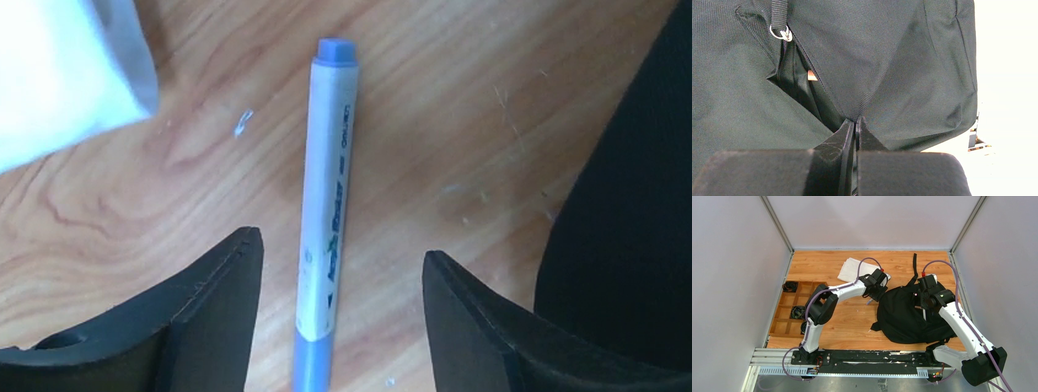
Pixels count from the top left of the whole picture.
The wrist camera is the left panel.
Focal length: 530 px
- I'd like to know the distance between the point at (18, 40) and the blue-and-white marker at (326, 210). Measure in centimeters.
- Approximately 9.0 cm.
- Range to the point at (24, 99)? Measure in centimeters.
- Depth: 13.3 cm.
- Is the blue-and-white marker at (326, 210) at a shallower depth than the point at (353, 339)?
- Yes
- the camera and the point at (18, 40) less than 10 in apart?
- Yes
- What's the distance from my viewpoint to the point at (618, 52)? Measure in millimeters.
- Somewhere near 147 mm.
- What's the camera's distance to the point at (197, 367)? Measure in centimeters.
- Looks like 9.0 cm.
